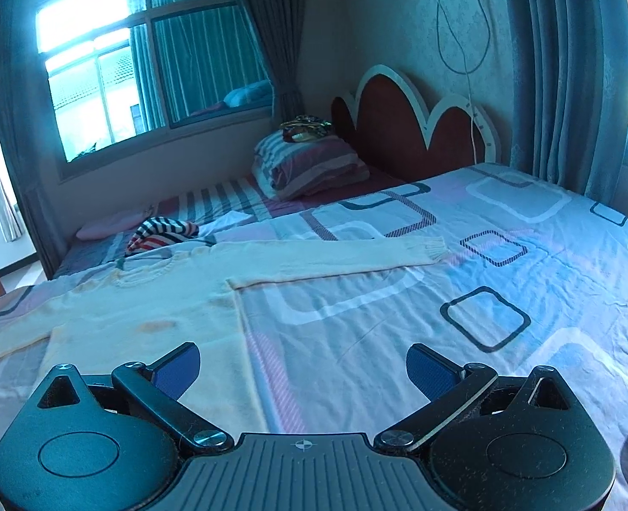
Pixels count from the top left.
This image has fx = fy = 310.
- distance camera to the sweater at [155, 311]: 0.5 m.
- greater camera distance (the spot at pixel [318, 204], the spot at pixel [103, 286]): The spot at pixel [318, 204].
- the spot at pixel [363, 98] depth from viewpoint: 1.6 m.
- depth of the spot at pixel [62, 255]: 1.6 m.
- the spot at pixel [285, 274] or the spot at pixel [371, 80] in front: The spot at pixel [285, 274].
- depth of the spot at pixel [56, 256]: 1.6 m.
- measured distance the spot at pixel [363, 98] to the sweater at [155, 311]: 1.6 m.
